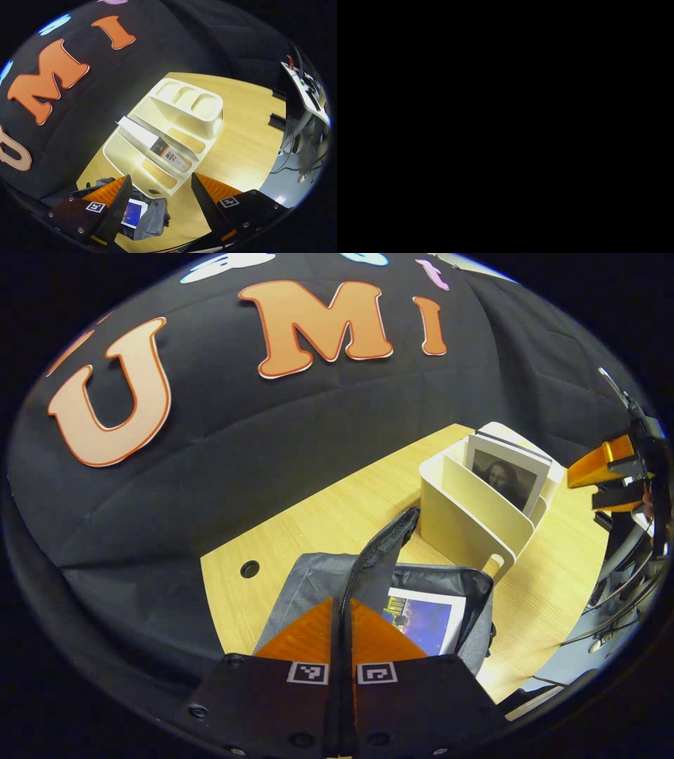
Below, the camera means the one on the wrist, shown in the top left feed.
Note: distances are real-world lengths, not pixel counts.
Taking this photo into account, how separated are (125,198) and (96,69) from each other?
635mm

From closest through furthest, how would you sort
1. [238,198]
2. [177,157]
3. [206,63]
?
[238,198]
[177,157]
[206,63]

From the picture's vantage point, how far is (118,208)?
70mm

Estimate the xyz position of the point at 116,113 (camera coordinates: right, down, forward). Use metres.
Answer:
(-0.321, -0.092, 0.660)

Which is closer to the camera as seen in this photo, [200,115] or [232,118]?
[200,115]

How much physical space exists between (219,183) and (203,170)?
0.863 ft

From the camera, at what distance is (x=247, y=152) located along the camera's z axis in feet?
1.005

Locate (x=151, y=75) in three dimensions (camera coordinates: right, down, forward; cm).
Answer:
(-10.5, -40.1, 73.0)

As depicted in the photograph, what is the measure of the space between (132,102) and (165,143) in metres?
0.592

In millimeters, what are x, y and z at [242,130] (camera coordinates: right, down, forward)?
(266, 13, 352)

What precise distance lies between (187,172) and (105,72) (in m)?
0.661

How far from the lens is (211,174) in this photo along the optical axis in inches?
12.75

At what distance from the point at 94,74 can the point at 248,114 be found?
732 mm

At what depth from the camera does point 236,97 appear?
426 millimetres

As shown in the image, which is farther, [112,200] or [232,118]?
[232,118]

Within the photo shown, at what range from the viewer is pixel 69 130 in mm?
460

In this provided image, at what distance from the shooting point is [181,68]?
849 millimetres

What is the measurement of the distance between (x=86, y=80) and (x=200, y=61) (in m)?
0.947

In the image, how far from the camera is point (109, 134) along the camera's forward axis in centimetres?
68.5

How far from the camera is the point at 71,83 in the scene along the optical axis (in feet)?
1.214

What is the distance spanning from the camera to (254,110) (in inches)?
14.29

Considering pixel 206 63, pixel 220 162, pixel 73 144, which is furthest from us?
pixel 206 63

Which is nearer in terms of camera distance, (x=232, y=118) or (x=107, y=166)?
(x=232, y=118)
